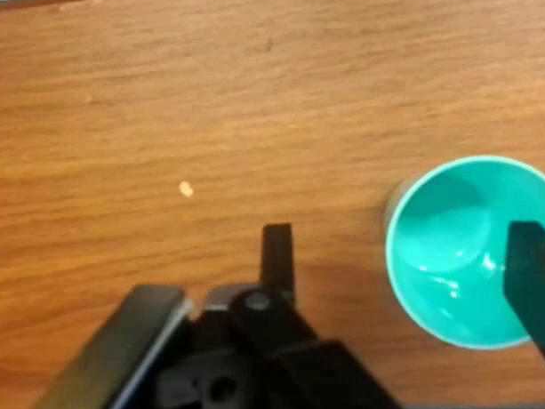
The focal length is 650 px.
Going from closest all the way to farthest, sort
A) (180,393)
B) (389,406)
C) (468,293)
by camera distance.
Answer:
(389,406) < (180,393) < (468,293)

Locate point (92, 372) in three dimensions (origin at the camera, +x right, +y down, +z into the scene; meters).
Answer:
(-0.028, 0.026, 0.103)

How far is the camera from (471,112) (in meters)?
0.240

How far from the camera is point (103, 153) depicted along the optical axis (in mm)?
255

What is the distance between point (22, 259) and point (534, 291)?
0.193m

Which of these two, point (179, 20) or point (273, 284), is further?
point (179, 20)

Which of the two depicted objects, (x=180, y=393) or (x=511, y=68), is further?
(x=511, y=68)

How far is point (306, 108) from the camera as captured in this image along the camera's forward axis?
0.246 m

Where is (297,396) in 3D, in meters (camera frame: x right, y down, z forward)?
(0.004, 0.027, 0.092)

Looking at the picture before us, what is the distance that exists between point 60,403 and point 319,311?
0.526ft

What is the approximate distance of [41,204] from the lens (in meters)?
0.258

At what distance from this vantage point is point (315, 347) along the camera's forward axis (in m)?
0.102

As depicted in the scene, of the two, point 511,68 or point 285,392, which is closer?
point 285,392

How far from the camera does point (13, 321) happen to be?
0.262 meters

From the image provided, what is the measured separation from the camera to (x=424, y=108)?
241 millimetres

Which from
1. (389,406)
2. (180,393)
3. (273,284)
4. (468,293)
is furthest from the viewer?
(468,293)

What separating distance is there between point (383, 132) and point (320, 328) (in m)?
0.078

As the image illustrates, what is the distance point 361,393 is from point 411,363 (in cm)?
16.4

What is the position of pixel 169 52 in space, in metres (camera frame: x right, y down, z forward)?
(-0.039, -0.058, 0.250)

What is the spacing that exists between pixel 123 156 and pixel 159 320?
149 millimetres

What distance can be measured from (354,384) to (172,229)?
0.554 feet

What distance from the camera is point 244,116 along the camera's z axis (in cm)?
24.8

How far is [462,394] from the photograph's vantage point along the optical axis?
0.245m
